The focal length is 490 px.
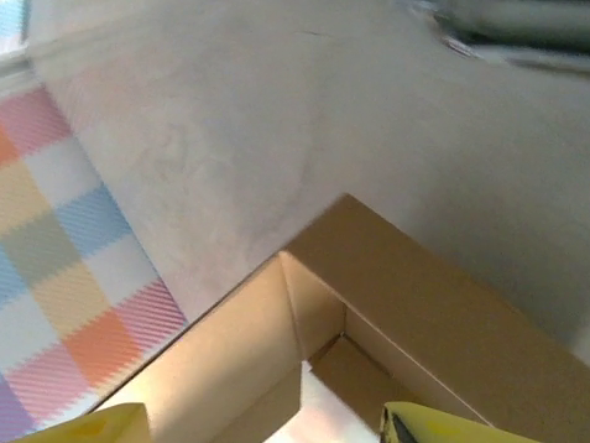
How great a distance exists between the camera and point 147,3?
369 millimetres

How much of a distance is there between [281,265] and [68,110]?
552 mm

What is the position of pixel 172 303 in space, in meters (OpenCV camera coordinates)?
(-0.200, 0.134, 0.776)

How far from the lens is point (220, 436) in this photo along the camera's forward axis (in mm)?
328

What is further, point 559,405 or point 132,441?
point 559,405

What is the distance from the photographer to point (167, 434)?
26.2 centimetres

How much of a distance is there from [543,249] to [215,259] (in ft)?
1.164

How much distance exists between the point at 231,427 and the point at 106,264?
1.559 feet

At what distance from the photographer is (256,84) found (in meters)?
0.321

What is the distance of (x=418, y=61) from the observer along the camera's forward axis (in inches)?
8.96

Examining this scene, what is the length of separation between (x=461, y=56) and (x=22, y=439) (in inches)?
8.17

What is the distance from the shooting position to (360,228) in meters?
0.208

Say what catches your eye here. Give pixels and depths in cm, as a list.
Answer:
- paper box (447, 328): 18.3 cm

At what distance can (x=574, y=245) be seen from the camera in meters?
0.216

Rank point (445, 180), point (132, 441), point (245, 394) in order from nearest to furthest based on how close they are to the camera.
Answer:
point (132, 441) → point (445, 180) → point (245, 394)

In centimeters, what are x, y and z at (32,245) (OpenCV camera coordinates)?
(-38.4, 3.5, 68.0)

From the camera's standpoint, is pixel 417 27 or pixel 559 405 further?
pixel 417 27

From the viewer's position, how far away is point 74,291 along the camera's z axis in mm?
701
